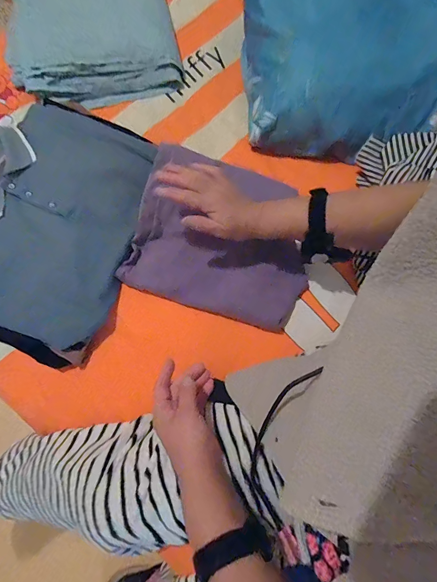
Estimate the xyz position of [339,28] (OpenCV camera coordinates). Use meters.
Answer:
(0.199, -0.433, 0.521)

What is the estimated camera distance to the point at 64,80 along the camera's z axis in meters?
0.617

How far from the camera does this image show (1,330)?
0.499 metres

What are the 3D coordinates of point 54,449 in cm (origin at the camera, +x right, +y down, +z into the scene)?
(-24.1, 23.1, 48.7)

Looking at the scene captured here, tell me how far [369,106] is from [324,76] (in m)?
0.093

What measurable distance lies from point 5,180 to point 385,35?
66.9 centimetres

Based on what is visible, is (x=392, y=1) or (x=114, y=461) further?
(x=392, y=1)

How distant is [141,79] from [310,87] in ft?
1.097

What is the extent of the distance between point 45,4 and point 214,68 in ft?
1.179

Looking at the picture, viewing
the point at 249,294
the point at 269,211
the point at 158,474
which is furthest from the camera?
the point at 249,294

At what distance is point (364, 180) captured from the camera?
0.578 meters

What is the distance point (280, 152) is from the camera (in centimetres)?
60.9

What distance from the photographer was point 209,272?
52.5 cm

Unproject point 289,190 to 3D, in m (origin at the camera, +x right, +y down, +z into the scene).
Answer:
(0.124, -0.178, 0.567)

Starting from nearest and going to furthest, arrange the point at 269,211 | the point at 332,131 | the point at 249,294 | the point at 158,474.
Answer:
the point at 158,474 → the point at 269,211 → the point at 249,294 → the point at 332,131

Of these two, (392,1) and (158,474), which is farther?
(392,1)

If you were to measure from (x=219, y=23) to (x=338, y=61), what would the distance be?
36.9 cm

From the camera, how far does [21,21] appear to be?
24.15 inches

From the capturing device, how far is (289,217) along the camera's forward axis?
0.436m

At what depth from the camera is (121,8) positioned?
631 millimetres

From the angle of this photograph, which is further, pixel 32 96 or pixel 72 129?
pixel 32 96

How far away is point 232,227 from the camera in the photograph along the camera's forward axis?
0.449m

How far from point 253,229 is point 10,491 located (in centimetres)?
54.7
